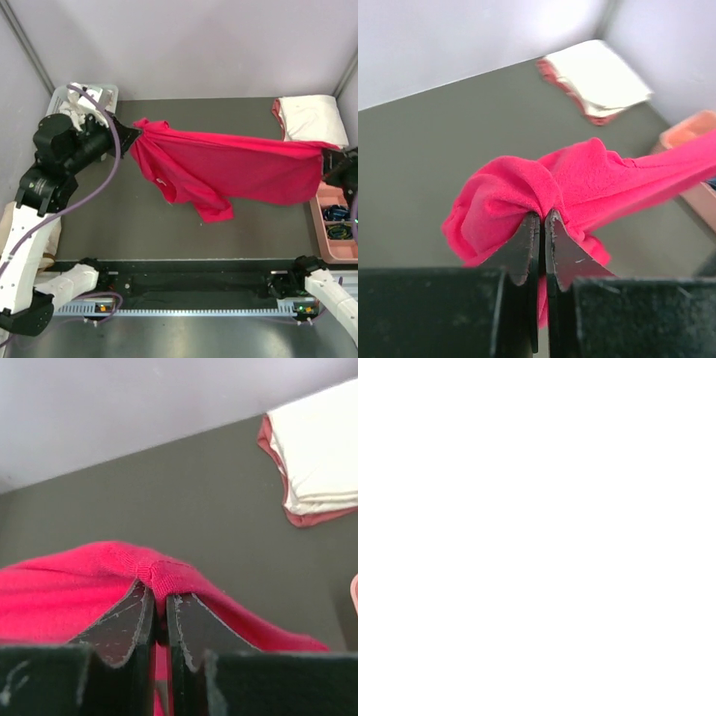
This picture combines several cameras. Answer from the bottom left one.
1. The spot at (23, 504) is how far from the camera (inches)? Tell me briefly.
From where the picture was taken, the spot at (23, 504) is about 34.4 in away.
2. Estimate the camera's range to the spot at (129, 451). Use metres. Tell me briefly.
The spot at (129, 451) is at a depth of 0.839 m.
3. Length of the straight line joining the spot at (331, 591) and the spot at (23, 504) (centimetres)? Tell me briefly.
As the crow flies, the spot at (331, 591) to the spot at (23, 504) is 68.5 cm.
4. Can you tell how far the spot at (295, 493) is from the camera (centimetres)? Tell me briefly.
The z-distance from the camera to the spot at (295, 493) is 58.2 cm.
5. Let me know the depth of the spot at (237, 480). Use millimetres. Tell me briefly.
Seen from the camera, the spot at (237, 480) lies at a depth of 695 mm.
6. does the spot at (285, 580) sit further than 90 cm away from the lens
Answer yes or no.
no
